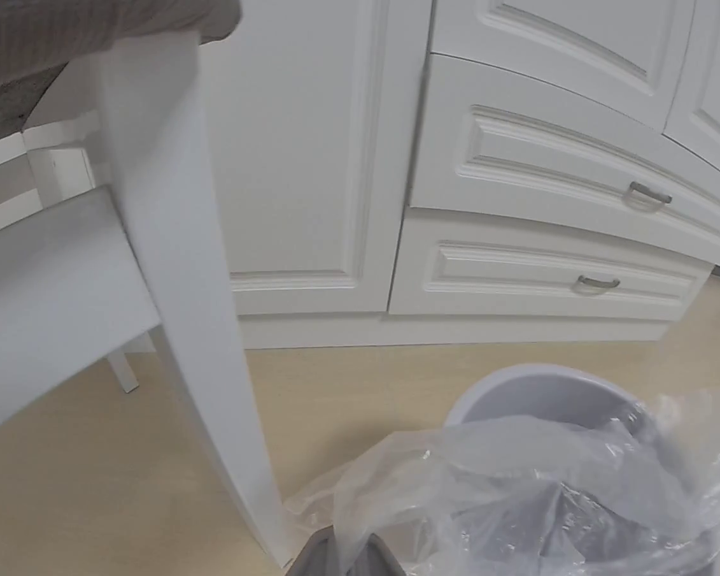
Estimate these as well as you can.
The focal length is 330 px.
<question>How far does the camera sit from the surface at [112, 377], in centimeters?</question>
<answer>47.0</answer>
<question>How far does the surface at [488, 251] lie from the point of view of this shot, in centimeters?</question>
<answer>49.7</answer>
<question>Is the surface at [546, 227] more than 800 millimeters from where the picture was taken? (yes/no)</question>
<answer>no</answer>
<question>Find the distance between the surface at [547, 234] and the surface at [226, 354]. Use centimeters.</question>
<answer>51.7</answer>
